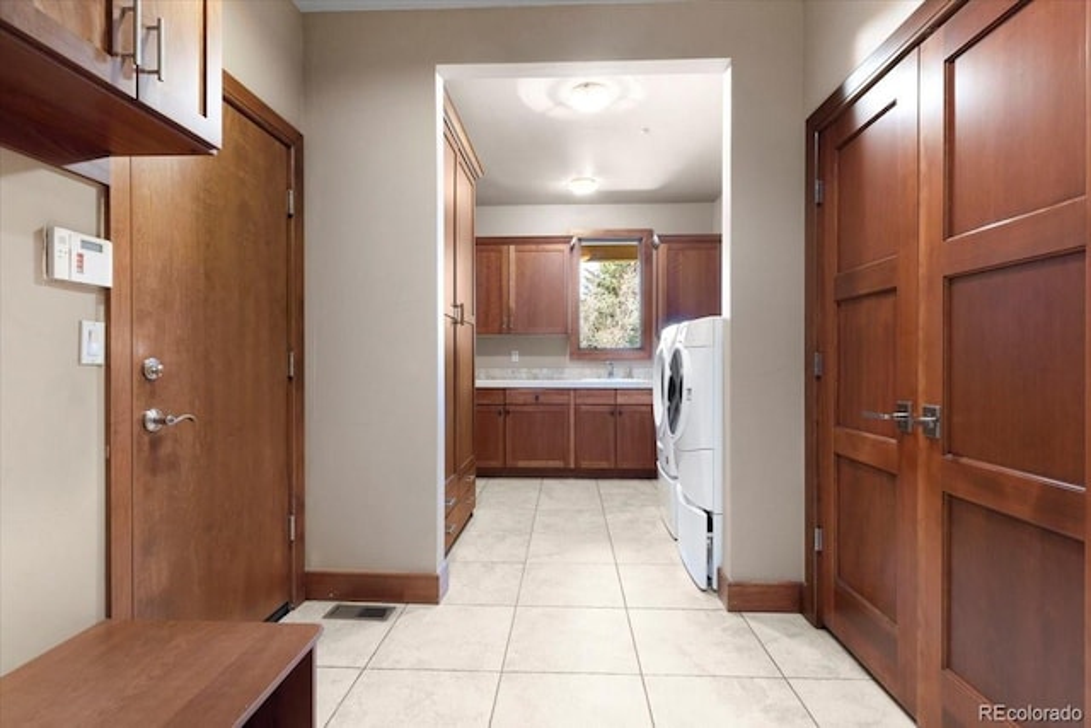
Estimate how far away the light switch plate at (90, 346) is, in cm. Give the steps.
Edges: (93, 320), (92, 366)
True span ≈ 11.2 cm
Apparent span = √((93 - 92)² + (366 - 320)²) = 46 px
Focal length ≈ 520 px
Depth = focal length · true span / apparent span = 520 · 11.2 / 46 = 126.6 cm
